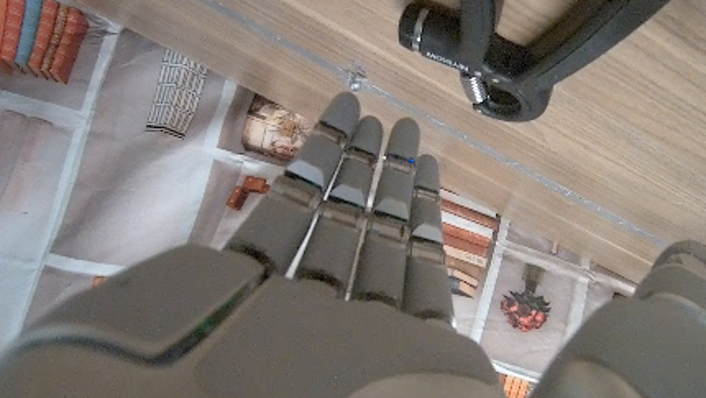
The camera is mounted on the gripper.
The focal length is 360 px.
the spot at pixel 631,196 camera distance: 0.303m.
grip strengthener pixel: 588,25
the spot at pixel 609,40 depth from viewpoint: 0.137m.
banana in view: N.
